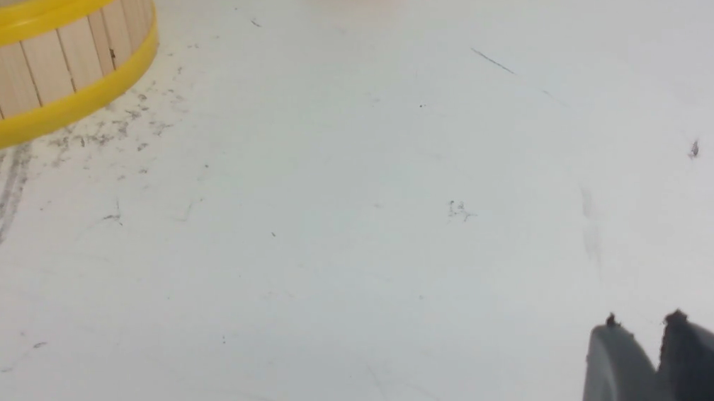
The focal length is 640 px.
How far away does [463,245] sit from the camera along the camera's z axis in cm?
29.6

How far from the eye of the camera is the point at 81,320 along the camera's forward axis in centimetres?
26.0

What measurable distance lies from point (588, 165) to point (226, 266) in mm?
199

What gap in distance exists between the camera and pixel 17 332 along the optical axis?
0.836 feet

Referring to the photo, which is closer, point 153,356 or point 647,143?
point 153,356

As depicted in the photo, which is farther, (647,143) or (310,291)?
(647,143)

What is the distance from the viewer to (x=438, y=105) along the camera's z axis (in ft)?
1.26

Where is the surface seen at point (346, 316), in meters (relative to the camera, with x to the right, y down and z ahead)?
(-0.005, 0.048, 0.264)

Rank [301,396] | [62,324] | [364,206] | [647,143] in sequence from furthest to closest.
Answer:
[647,143] > [364,206] > [62,324] > [301,396]

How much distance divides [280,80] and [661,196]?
0.23 metres

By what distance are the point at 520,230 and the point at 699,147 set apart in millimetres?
137

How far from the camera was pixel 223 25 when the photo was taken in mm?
444

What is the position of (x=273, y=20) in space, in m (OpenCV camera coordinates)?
(-0.057, -0.124, 0.452)

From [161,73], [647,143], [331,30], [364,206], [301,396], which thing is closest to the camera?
[301,396]

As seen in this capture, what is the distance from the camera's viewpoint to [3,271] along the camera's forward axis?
0.28 metres

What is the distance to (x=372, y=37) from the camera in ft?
1.45

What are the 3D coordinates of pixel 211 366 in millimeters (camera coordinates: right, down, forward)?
(-55, 63, 245)

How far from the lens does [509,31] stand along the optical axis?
456 mm

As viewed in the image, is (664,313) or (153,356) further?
(664,313)

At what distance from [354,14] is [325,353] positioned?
0.29m

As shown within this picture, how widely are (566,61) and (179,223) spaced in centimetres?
27.5

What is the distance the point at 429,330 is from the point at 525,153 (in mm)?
137

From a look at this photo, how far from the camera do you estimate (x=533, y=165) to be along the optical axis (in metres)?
0.34
